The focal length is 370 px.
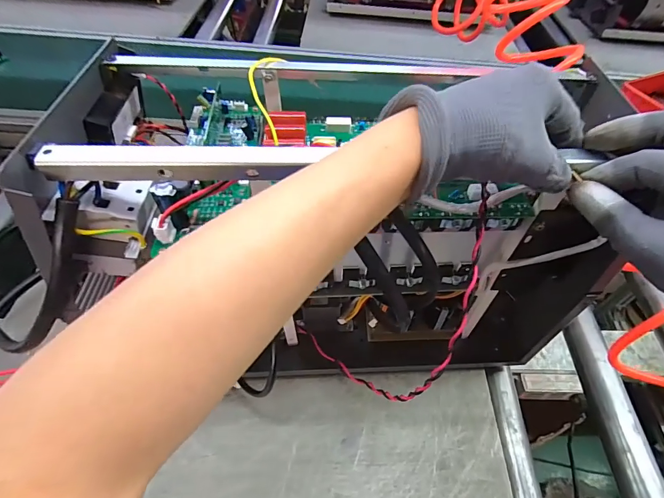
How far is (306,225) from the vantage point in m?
0.167

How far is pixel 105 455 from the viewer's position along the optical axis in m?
0.135

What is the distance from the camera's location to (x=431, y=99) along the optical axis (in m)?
0.188

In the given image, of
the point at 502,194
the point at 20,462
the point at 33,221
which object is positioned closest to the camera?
the point at 20,462

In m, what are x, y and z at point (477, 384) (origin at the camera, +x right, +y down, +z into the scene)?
(0.180, 0.166, 0.441)

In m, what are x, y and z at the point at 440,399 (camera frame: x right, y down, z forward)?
(0.131, 0.179, 0.432)

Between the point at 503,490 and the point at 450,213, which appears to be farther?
the point at 503,490

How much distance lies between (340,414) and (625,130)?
1.249 ft

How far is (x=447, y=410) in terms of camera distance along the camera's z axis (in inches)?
16.76

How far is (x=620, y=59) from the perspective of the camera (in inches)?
39.79

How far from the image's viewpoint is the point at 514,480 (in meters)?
0.390

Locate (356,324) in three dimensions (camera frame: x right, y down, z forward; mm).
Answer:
(34, 99, 488)

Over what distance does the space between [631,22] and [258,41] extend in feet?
3.593

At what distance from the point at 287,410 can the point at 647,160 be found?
0.405 metres

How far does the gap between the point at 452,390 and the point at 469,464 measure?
0.260 ft

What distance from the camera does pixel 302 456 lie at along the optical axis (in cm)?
40.4

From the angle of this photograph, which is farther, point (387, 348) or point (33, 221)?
point (387, 348)

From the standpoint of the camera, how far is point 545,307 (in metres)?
0.395

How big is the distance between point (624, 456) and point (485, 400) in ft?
0.589

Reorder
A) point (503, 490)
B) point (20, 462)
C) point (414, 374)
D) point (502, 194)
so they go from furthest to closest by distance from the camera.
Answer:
point (414, 374)
point (503, 490)
point (502, 194)
point (20, 462)

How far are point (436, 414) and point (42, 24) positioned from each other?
126.9 centimetres

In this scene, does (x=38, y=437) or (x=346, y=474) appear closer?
(x=38, y=437)

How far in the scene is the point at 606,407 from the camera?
0.443m
